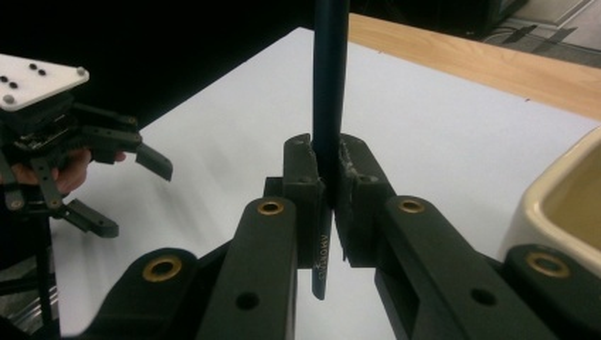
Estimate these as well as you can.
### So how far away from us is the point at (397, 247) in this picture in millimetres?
67 millimeters

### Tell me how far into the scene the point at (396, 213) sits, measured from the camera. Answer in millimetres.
72 millimeters

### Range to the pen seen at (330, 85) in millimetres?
88 millimeters

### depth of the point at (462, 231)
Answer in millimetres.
244 millimeters

